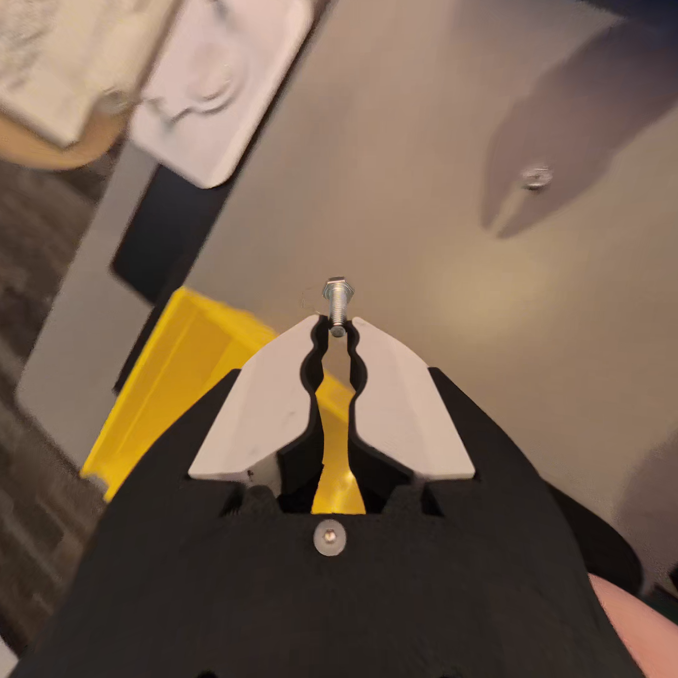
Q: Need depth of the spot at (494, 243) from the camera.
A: About 10.9 in.
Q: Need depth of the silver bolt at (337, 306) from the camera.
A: About 5.6 in.
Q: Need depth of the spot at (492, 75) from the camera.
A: About 10.6 in.
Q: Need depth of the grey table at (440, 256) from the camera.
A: About 11.4 in.
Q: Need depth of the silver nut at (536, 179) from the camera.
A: About 10.4 in.
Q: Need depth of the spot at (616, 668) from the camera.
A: About 1.6 in.
